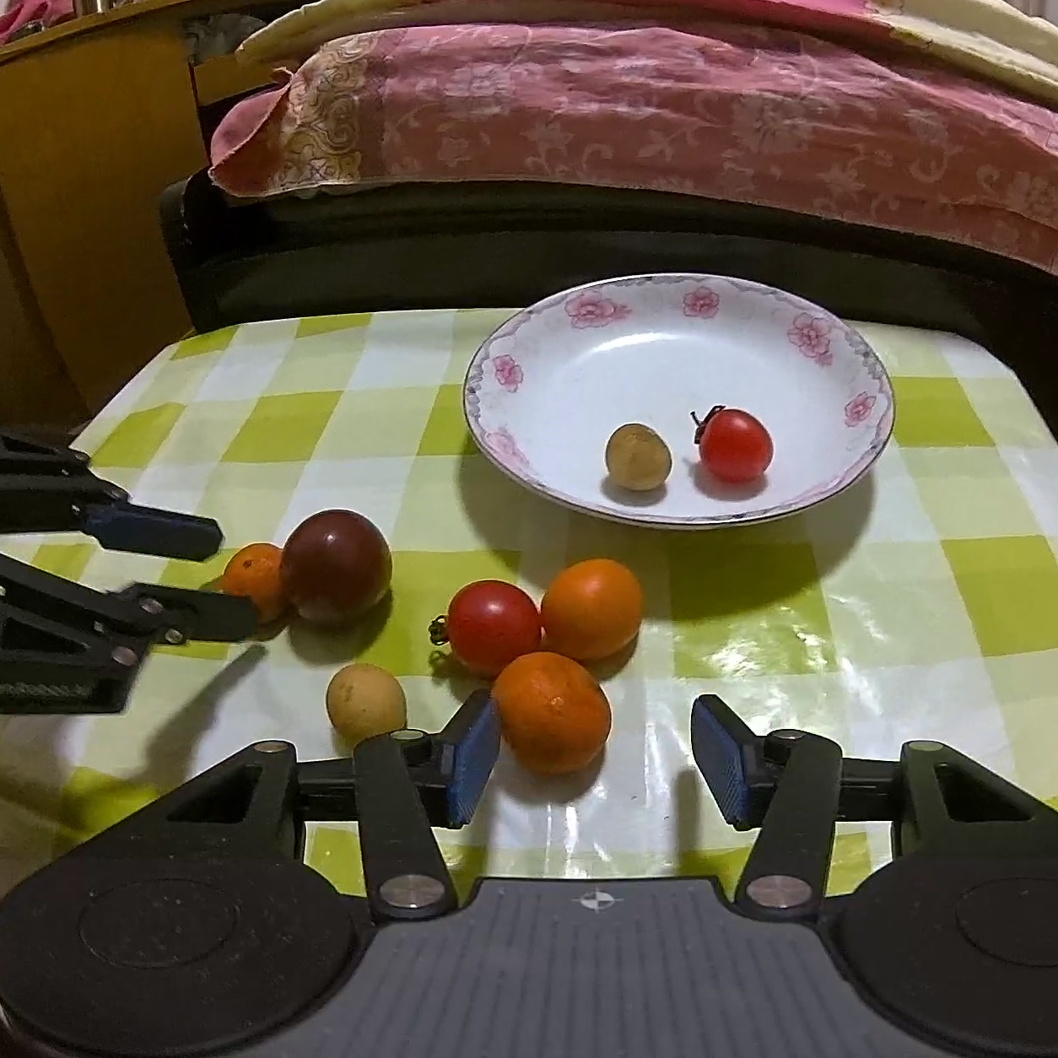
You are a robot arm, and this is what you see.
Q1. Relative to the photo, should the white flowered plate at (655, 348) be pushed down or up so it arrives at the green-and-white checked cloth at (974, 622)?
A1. down

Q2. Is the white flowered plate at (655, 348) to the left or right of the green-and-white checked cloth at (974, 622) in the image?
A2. left

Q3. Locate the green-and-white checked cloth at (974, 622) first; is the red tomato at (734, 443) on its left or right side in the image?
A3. left

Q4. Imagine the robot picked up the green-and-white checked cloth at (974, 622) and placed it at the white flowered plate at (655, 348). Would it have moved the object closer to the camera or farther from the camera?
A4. farther

